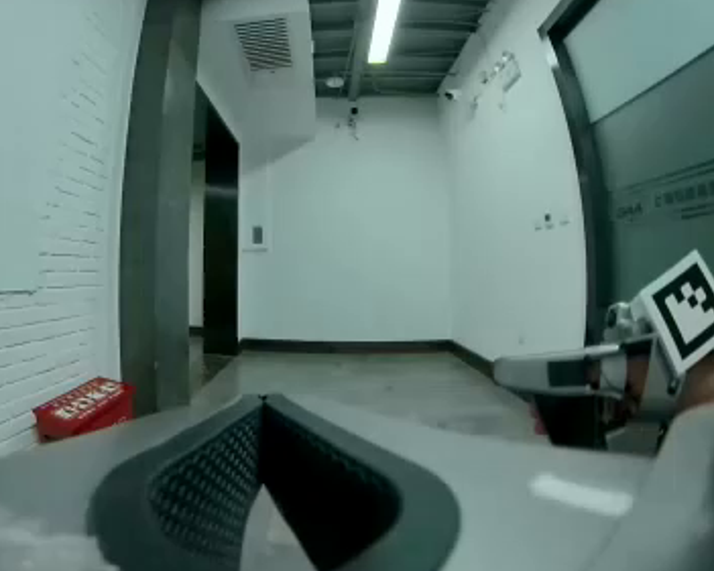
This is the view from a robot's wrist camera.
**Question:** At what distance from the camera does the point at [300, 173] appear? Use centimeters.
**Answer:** 348.7 cm

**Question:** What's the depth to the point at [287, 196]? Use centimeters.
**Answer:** 348.1 cm

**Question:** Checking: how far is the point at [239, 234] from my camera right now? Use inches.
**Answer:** 132.2 in

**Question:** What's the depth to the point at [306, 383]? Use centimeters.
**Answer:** 274.1 cm

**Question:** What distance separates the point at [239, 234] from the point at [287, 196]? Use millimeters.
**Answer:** 752 mm

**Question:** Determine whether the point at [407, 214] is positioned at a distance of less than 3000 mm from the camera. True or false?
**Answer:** false

